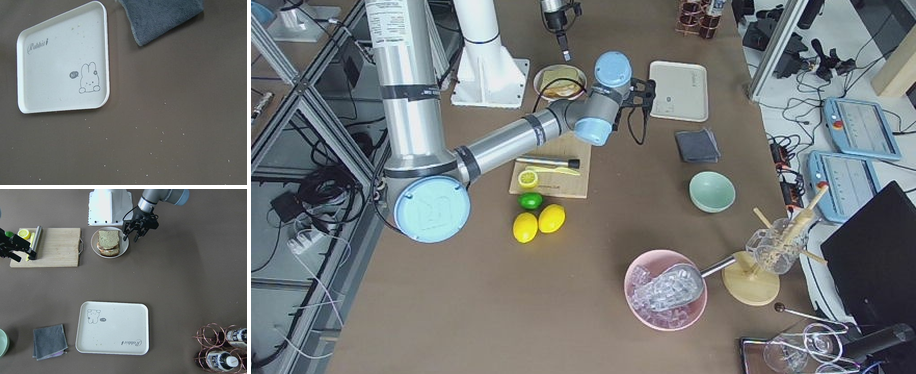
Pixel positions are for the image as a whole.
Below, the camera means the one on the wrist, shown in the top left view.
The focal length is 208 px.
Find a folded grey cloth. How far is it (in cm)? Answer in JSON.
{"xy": [163, 18], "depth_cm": 35.2}
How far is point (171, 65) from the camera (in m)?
0.352
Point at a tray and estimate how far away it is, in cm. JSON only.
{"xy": [60, 67], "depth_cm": 49.5}
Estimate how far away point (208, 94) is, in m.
0.321
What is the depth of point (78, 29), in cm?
46.7
